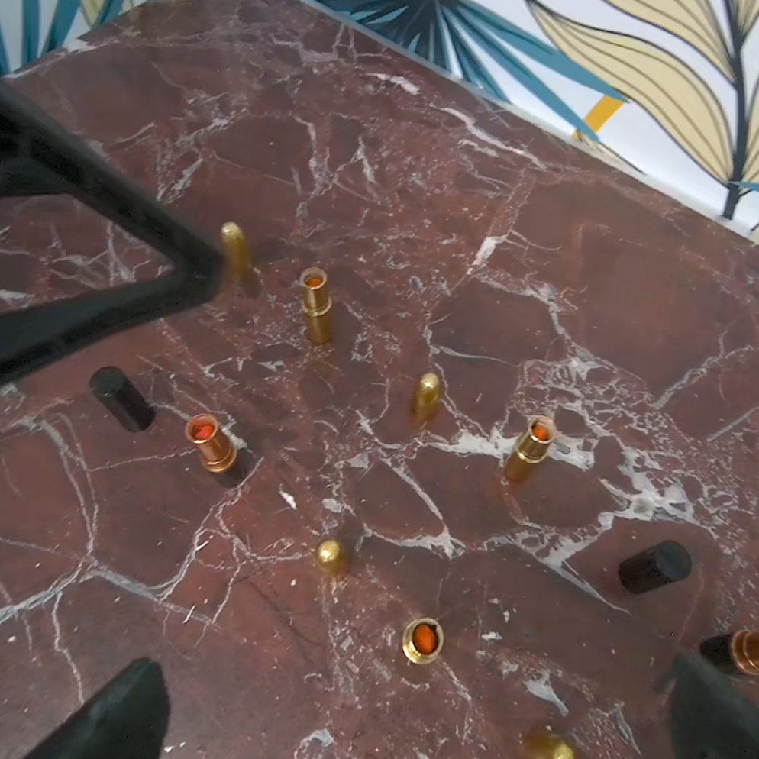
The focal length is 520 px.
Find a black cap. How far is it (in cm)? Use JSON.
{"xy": [121, 397], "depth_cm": 30.7}
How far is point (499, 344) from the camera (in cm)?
38.9
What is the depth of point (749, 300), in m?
0.427
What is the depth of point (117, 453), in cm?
33.0
